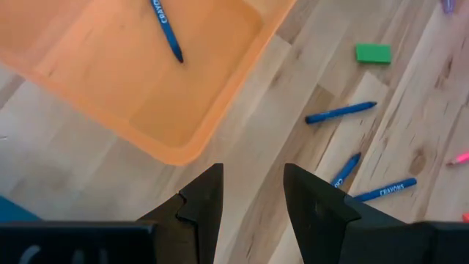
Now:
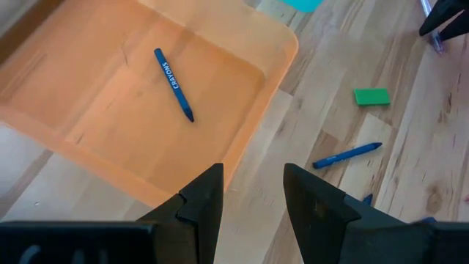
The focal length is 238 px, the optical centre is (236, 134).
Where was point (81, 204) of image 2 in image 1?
[57, 142]
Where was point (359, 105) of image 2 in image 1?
[359, 62]
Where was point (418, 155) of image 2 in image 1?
[410, 117]
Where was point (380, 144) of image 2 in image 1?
[375, 103]
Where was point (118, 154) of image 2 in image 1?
[98, 91]
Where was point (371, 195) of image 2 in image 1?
[359, 153]
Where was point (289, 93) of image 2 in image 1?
[287, 41]
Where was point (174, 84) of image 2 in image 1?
[162, 18]
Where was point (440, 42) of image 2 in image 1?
[452, 2]
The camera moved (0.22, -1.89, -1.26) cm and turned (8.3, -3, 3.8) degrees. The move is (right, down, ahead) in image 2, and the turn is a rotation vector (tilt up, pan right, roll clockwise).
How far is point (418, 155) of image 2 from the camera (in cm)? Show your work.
In image 1: (410, 117)
Lens distortion: small
With the camera's turn undone = (410, 117) rotated by (-8.3, 3, -3.8) degrees = (429, 139)
Parallax in y = 139 − 155 = -16 px
Pixels from centre = 139 − 134 = 5 px
Depth = (focal length × move down − pixels from centre × move ahead) / parallax = (238 × (-1.89) − 5 × (-1.26)) / (-16) = (-449.82 − (-6.3)) / (-16) = -443.52 / (-16) = 27.7 cm
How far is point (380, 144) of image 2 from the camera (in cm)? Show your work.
In image 1: (375, 103)
Lens distortion: small
With the camera's turn undone = (375, 103) rotated by (-8.3, 3, -3.8) degrees = (389, 127)
Parallax in y = 127 − 144 = -17 px
Pixels from centre = 127 − 134 = -7 px
Depth = (focal length × move down − pixels from centre × move ahead) / parallax = (238 × (-1.89) − (-7) × (-1.26)) / (-17) = (-449.82 − 8.82) / (-17) = -458.64 / (-17) = 27.0 cm
